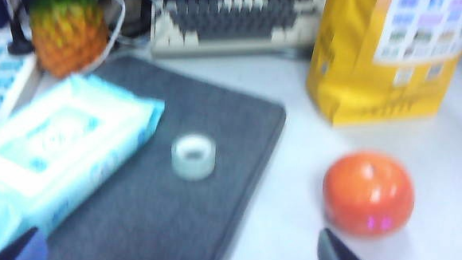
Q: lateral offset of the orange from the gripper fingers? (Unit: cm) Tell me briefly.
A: Something like 13.6cm right.
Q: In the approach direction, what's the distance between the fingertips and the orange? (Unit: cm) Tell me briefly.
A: Estimated 16.0cm.
